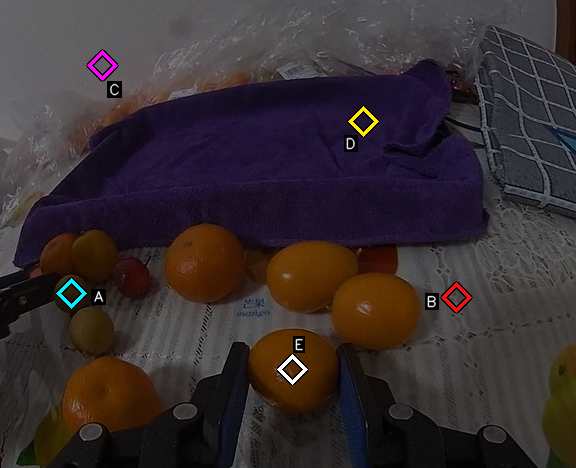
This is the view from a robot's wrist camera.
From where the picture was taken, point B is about 13.6 cm away.
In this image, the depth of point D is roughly 27.6 cm.
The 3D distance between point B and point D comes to 19.5 cm.
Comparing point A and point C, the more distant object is point C.
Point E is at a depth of 9.5 cm.
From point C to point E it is 59.7 cm.
